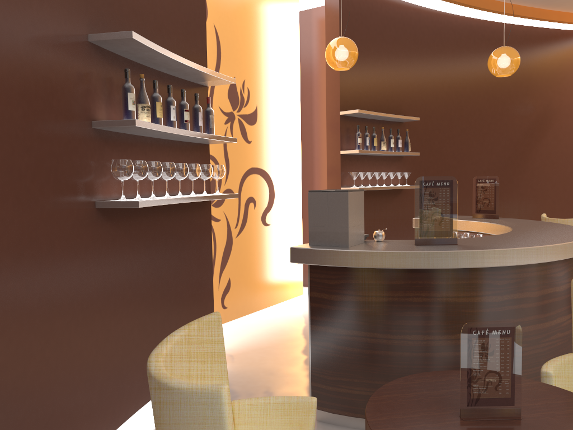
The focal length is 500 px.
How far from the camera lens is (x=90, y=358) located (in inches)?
102

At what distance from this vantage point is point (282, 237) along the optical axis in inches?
241

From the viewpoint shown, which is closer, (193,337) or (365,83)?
(193,337)

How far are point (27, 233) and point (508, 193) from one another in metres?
7.18

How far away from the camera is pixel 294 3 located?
20.3 ft

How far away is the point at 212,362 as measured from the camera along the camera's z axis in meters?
1.80

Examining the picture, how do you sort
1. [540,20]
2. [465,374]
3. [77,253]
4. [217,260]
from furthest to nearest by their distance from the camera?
[540,20] → [217,260] → [77,253] → [465,374]

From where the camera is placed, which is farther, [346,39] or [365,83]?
[365,83]

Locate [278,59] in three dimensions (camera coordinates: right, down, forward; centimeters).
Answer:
(-9, -186, 596)

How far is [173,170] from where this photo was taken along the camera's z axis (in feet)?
10.2

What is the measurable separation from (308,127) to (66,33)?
15.2ft

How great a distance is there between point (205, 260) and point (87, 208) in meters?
1.42

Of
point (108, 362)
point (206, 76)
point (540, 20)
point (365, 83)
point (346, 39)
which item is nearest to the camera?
point (108, 362)

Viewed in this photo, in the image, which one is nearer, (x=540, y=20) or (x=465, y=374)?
(x=465, y=374)

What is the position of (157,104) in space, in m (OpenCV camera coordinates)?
(-0.78, -0.67, 3.01)

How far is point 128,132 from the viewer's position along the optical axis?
9.55ft

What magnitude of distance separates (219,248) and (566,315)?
321 cm

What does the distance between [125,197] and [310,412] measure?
1521 millimetres

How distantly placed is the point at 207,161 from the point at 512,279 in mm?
2308

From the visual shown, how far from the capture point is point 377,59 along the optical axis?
6151 millimetres

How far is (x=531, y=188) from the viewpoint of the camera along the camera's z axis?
25.6 ft

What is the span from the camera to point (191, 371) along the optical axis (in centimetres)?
171

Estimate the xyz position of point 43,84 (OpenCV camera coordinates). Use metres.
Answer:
(-1.08, -0.58, 2.21)
